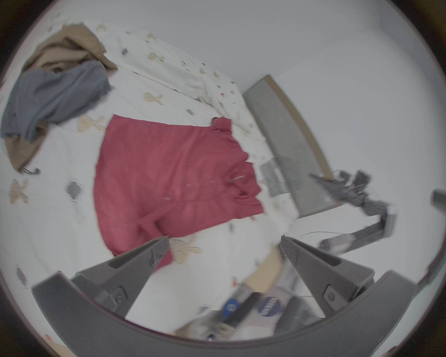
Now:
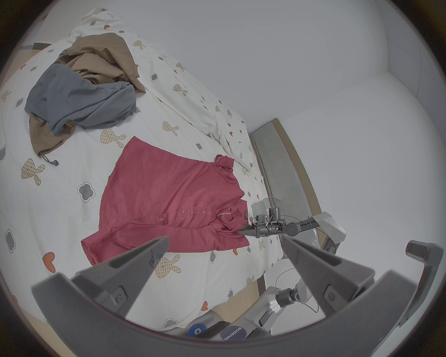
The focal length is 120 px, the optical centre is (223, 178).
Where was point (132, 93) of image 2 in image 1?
[101, 70]
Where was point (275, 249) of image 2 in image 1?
[290, 208]
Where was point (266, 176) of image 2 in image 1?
[268, 136]
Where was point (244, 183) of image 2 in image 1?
[246, 146]
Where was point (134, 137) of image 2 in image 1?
[113, 115]
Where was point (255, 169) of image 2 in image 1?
[255, 130]
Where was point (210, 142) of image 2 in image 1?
[201, 106]
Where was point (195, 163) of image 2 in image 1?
[190, 129]
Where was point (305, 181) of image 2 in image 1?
[309, 136]
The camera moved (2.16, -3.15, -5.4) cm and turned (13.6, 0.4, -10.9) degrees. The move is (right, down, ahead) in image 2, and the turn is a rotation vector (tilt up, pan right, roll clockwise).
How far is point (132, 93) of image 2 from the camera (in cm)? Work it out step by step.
In image 1: (101, 70)
Lens distortion: too large to triangulate
Depth by eye ≈ 28.5 cm
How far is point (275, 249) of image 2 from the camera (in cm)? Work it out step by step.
In image 1: (290, 208)
Lens distortion: too large to triangulate
Depth by eye ≈ 83.1 cm
